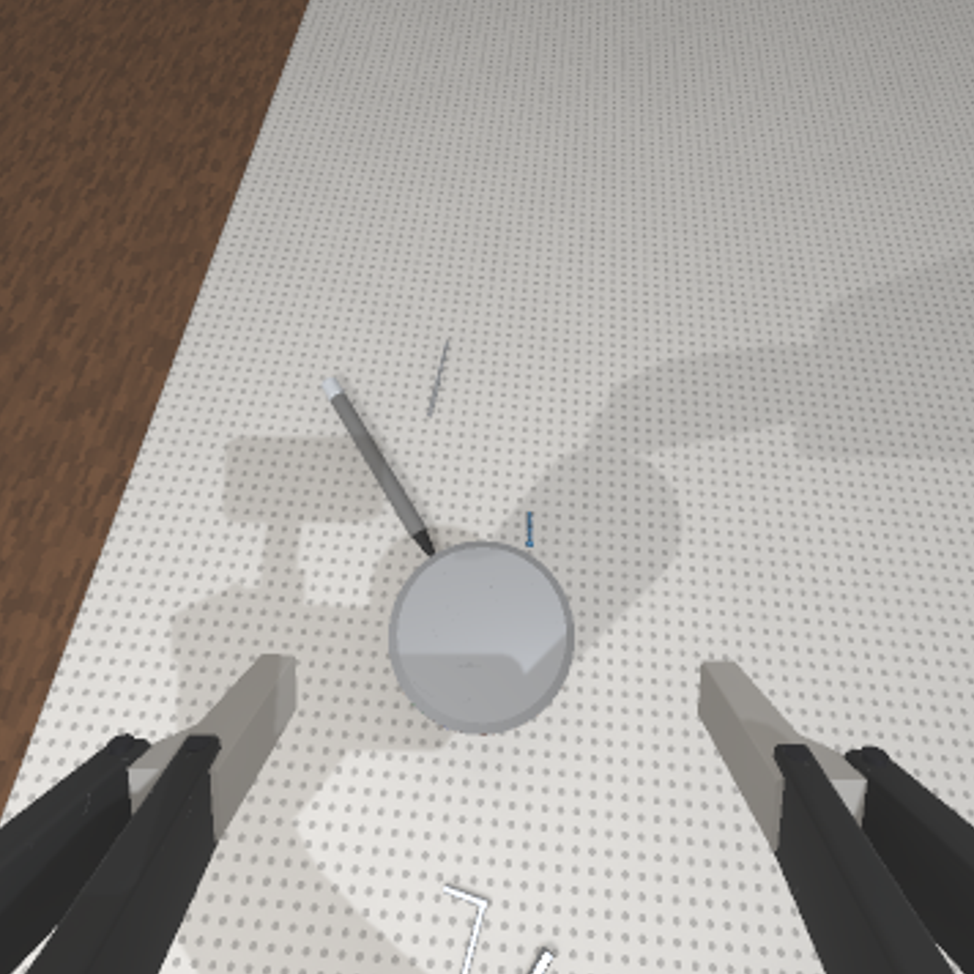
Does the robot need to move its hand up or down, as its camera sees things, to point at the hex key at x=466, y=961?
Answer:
Down.
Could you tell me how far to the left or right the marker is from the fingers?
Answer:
Left: 7.4cm.
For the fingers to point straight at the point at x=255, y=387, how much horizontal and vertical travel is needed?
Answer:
Left: 16.3cm; up: 6.3cm.
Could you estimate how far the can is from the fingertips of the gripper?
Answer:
7.6cm.
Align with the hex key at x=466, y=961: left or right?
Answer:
Left.
